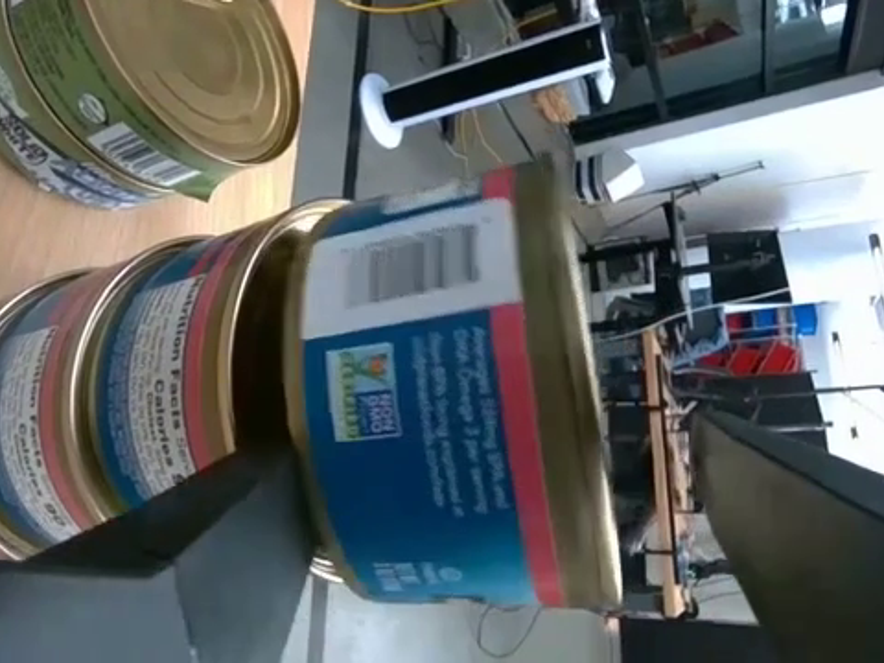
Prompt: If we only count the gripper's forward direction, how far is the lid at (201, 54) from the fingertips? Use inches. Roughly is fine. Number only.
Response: 4

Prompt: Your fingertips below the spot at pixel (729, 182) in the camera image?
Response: yes

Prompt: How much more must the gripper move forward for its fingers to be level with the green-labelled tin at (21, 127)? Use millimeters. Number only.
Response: 90

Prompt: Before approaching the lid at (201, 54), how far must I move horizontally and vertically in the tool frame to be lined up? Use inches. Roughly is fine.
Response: left 4, then up 3

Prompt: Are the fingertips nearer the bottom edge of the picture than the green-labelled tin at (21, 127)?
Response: yes

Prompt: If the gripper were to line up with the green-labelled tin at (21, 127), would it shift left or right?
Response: left

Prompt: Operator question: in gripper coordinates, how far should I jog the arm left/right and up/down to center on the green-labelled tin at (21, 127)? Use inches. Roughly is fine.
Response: left 6, then up 2

